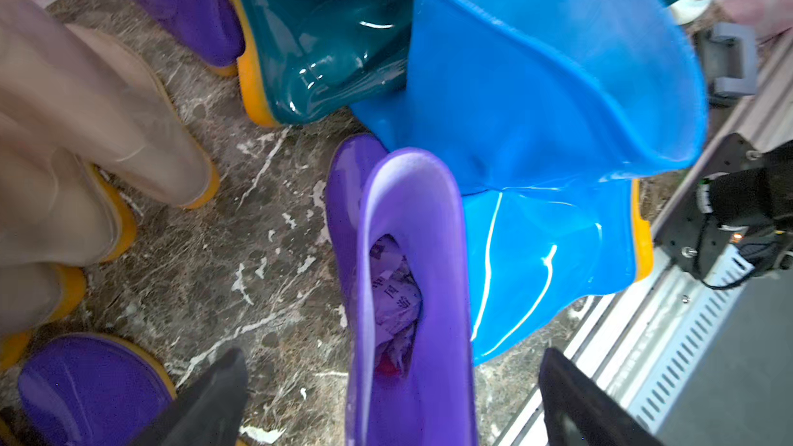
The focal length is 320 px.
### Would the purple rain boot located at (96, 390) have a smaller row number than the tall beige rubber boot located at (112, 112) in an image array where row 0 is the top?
no

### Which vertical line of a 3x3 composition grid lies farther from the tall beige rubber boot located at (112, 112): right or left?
right

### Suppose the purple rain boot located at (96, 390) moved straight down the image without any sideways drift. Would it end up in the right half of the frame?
no

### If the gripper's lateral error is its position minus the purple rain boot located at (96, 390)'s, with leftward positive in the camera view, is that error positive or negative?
negative

